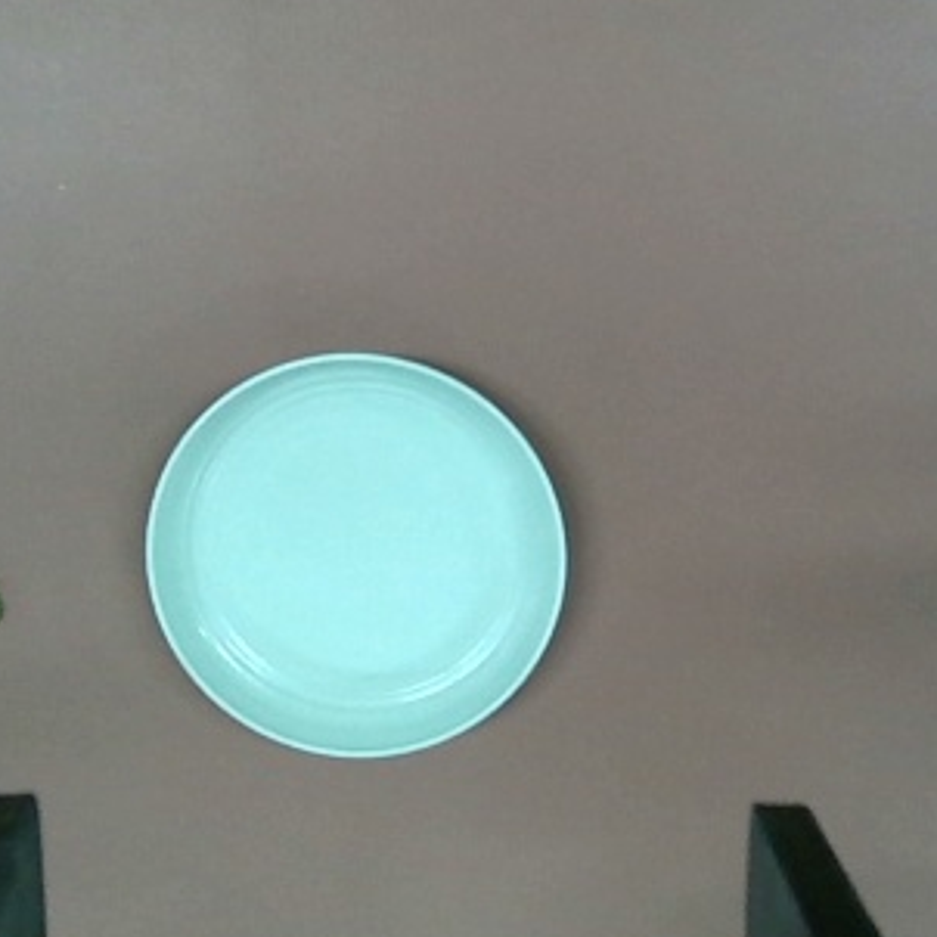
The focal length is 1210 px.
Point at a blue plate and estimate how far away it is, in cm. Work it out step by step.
Pixel: (358, 541)
Endpoints: (147, 555), (563, 555)
Apparent span = 563 - 147 = 416 px
Actual span ≈ 19.7 cm
Depth = focal length * actual span / apparent span = 1210 * 19.7 / 416 = 57.3 cm
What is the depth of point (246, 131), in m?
0.560
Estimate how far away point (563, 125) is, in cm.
55.5
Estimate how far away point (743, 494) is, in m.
0.583
